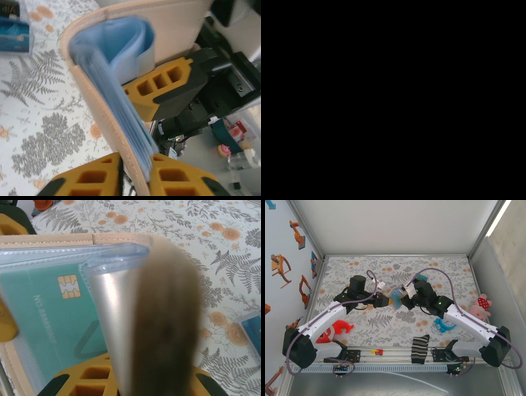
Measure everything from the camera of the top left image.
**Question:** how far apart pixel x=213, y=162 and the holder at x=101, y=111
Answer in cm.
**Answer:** 74.3

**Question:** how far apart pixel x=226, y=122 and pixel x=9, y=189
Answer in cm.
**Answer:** 83.5

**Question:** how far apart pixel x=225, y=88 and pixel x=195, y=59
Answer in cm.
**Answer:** 3.9

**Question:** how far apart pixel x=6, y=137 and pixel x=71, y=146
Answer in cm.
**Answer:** 10.4

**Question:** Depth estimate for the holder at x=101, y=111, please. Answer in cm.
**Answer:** 6.8

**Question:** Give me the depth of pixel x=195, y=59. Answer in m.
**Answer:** 0.115

